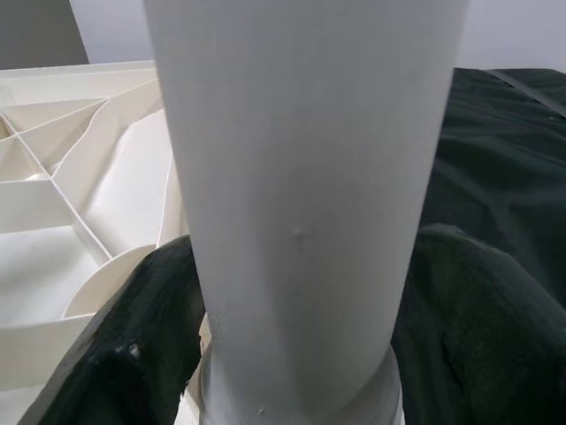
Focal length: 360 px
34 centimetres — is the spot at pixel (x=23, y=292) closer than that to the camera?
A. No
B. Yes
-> B
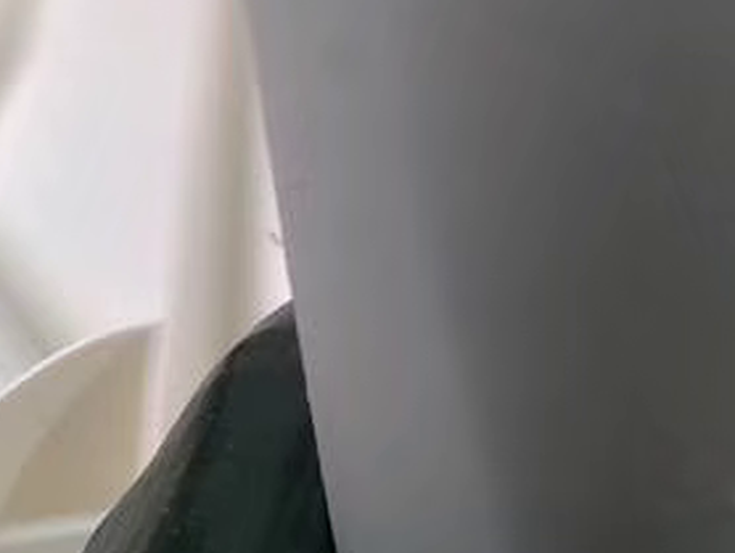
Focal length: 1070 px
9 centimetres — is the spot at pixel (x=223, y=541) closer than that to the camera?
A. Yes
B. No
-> A
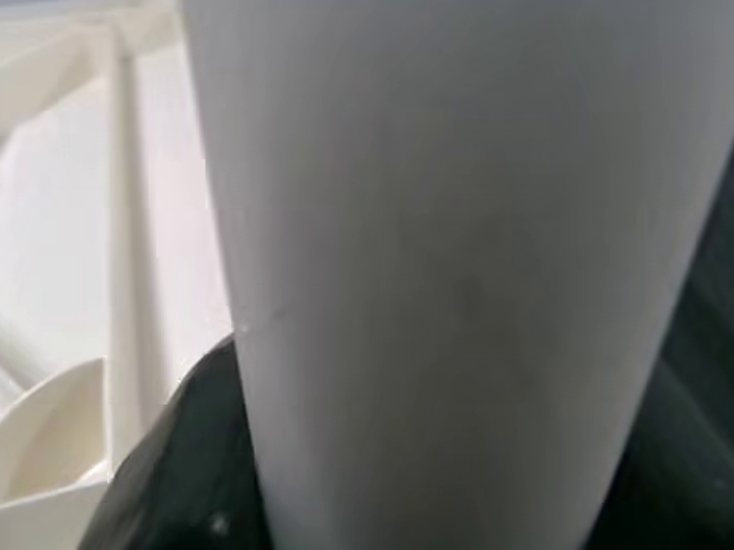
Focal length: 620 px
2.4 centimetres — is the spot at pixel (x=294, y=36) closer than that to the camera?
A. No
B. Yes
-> A
